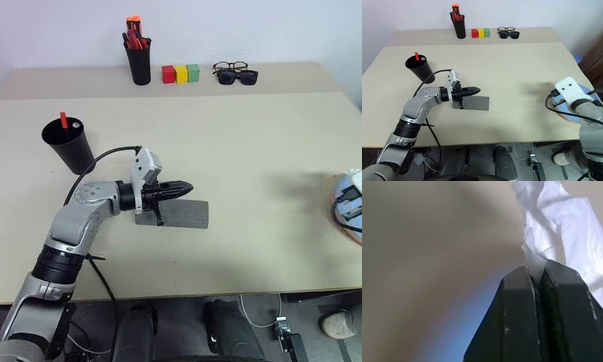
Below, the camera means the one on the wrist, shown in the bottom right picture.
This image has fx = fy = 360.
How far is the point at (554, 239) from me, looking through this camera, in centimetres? About 10.4 centimetres
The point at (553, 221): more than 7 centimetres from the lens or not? Yep
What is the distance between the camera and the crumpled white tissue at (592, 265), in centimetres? About 11.2 centimetres
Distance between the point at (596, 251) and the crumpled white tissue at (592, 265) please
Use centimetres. About 0.5 centimetres
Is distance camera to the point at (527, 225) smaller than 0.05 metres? Nope
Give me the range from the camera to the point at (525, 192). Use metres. About 0.107 metres
